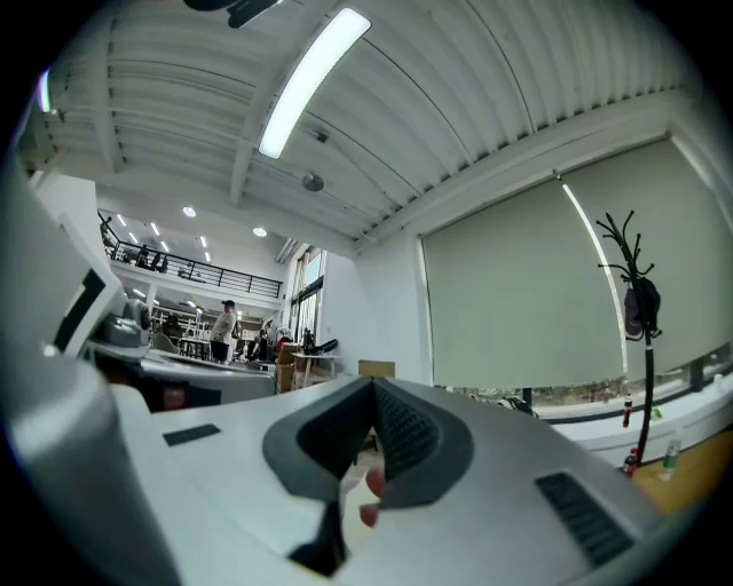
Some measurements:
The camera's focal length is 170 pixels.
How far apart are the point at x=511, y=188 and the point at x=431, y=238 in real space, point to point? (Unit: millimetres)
roughly 1056 millimetres

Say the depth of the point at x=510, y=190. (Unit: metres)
Looks like 1.279 metres.

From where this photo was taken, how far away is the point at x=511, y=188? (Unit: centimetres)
Roughly 125.6 centimetres from the viewpoint.

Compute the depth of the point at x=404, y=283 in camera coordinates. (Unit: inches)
Depth: 78.8 inches.

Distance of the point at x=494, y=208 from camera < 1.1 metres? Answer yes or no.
no

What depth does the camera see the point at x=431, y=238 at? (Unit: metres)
Estimated at 2.046 metres.

